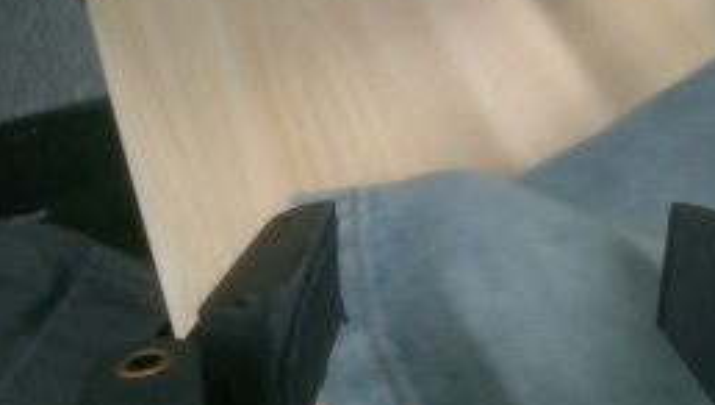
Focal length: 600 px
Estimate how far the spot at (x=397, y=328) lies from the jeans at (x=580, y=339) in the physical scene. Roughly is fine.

approximately 5 cm

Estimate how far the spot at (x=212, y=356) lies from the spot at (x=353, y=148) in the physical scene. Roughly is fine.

approximately 12 cm

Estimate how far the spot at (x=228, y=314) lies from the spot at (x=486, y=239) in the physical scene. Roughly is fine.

approximately 11 cm

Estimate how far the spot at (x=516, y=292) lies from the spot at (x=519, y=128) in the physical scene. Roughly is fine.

approximately 5 cm

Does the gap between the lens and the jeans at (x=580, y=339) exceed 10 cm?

yes

